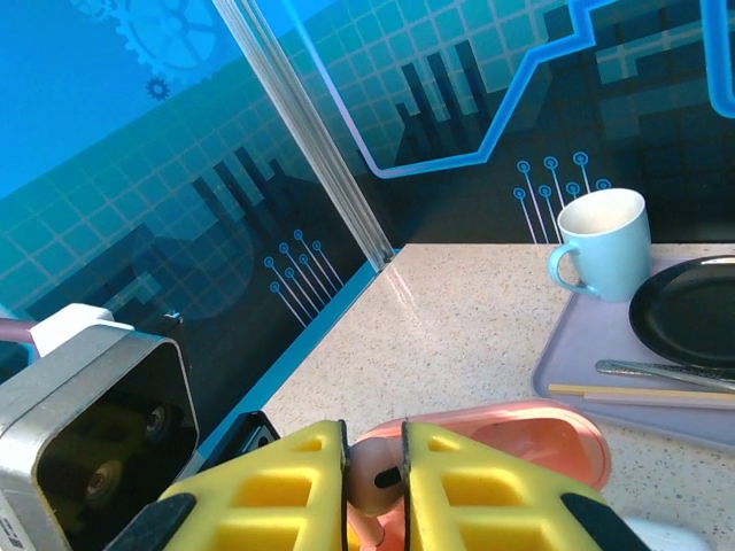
Q: Would the gripper, opening to 0.2 m, be wide enough for the blue mug located at (616,212)?
Options: No | Yes
A: Yes
Q: On screen, relative to the purple tray located at (593,332), is the blue mug located at (616,212) up or down?
Options: down | up
A: up
Q: Tell me which way the purple tray located at (593,332) should move sideways to be centred in the frame.
Options: left | right
A: left
Q: Horizontally speaking, does the blue mug located at (616,212) need to move left or right to be in the middle of the image?
Options: right | left
A: left
